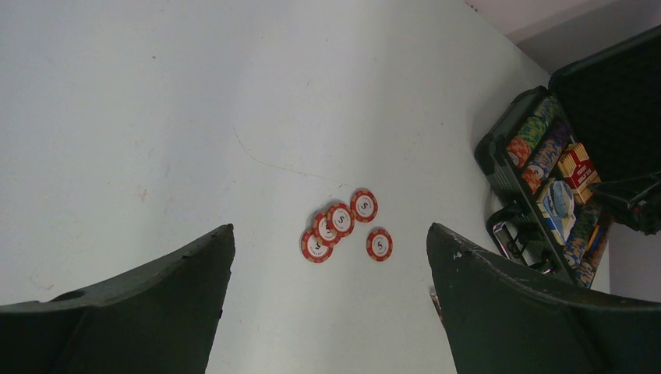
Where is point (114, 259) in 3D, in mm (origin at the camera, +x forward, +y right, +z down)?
(272, -179, 59)

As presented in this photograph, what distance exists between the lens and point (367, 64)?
0.44 metres

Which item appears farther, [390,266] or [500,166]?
[500,166]

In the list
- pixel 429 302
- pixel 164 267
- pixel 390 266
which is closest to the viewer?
pixel 164 267

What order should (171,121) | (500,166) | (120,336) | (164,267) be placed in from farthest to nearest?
(500,166) > (171,121) > (164,267) > (120,336)

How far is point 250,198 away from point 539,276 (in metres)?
0.29

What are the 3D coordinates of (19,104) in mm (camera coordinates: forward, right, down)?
(253, -238, -64)

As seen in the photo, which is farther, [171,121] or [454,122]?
[454,122]

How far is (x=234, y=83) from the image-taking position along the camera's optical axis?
0.34 meters

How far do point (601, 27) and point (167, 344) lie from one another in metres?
0.81

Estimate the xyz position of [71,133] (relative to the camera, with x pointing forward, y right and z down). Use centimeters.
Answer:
(26.7, -21.1, -4.3)

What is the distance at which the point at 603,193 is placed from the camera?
1.830 feet

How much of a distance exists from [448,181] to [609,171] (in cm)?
38.2

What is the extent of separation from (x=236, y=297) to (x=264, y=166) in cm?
13.3

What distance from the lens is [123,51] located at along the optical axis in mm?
294

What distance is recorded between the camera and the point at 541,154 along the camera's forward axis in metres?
0.55

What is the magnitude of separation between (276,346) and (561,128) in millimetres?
587

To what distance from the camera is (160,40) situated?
311 mm

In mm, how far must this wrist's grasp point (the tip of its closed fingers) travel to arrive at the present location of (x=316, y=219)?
224

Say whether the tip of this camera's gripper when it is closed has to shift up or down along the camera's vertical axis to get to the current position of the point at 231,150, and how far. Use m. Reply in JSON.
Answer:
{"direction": "up", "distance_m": 0.056}

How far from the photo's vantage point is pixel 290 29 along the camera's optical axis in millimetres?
387

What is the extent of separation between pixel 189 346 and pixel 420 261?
0.39 metres

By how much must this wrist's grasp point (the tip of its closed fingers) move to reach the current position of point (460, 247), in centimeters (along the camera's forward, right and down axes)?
(-4.0, 4.3, 0.1)

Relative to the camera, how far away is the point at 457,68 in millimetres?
545

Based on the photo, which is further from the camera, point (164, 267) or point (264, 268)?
point (264, 268)

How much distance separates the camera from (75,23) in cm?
27.8

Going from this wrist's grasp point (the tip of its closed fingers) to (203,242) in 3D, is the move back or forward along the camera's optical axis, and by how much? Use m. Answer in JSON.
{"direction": "back", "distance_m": 0.033}
